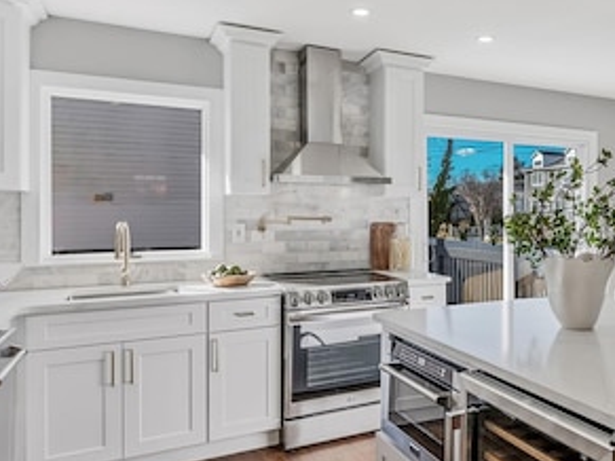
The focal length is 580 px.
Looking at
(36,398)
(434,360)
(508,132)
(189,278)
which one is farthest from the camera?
(508,132)

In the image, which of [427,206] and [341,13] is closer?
[341,13]

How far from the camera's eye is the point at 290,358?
3.43m

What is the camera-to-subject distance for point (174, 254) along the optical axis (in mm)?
4030

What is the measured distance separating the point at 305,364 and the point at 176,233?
1269mm

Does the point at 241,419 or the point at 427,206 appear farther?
the point at 427,206

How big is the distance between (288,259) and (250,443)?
4.12 feet

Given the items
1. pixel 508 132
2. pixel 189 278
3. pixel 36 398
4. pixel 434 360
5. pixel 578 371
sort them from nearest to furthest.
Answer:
pixel 578 371 → pixel 434 360 → pixel 36 398 → pixel 189 278 → pixel 508 132

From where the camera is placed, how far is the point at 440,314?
7.58 ft

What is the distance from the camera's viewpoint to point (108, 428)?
3228 millimetres

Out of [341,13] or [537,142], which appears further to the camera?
[537,142]

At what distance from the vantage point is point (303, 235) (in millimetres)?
4252

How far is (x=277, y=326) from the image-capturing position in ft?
11.5

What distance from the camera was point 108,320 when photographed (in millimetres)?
3220

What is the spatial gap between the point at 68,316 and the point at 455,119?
310 cm

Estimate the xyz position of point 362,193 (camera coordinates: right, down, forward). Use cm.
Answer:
(44, -28, 437)

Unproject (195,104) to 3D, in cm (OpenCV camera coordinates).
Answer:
(-67, -83, 407)

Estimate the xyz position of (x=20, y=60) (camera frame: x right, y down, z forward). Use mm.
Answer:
(-1436, -900, 3493)

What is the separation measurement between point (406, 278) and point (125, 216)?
1.79 metres

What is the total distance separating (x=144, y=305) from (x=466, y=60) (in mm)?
2763

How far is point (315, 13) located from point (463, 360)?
243 cm

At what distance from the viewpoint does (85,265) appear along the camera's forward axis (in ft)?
12.7

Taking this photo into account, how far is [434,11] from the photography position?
3.24 metres
